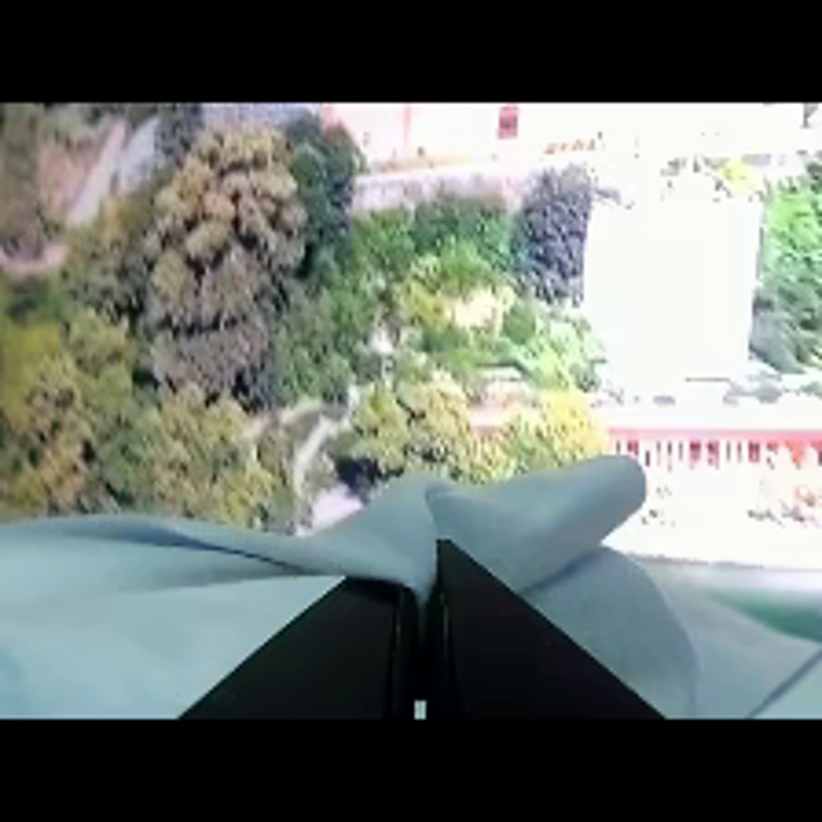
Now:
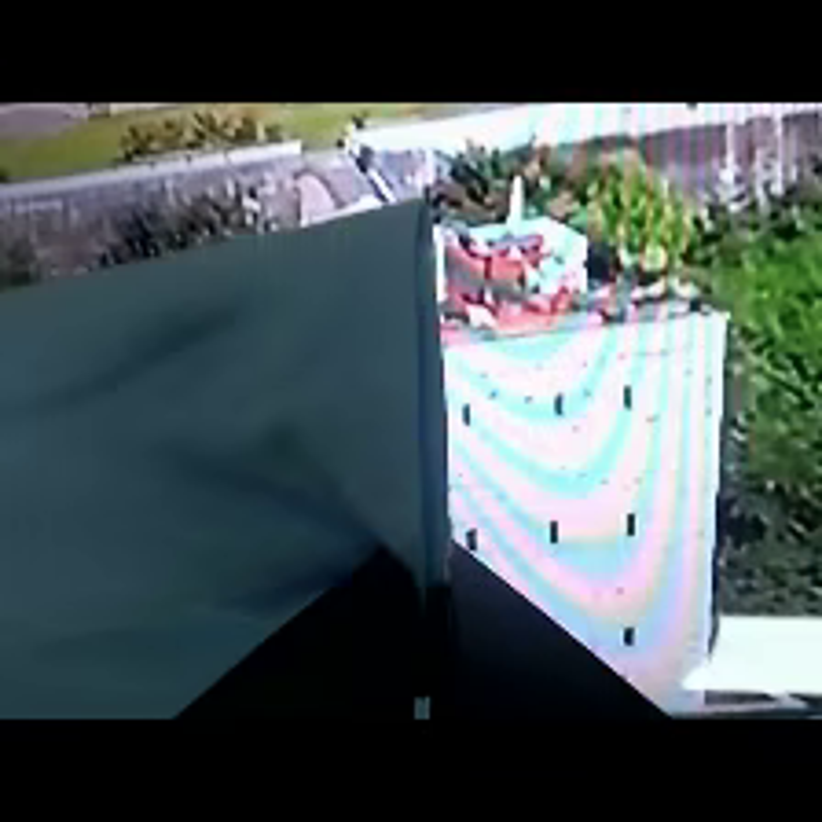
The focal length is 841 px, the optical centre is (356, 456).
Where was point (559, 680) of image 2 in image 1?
on the gripper
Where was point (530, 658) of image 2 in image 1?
on the gripper
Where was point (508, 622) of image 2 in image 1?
on the gripper
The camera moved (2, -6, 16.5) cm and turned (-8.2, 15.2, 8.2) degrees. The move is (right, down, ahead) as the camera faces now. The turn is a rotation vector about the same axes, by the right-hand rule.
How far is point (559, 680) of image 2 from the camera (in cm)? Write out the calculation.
In image 1: it moves with the camera, so can't triangulate
Estimated depth ~ 11.2 cm
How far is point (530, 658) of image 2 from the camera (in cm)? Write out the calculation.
In image 1: it moves with the camera, so can't triangulate
Estimated depth ~ 11.9 cm
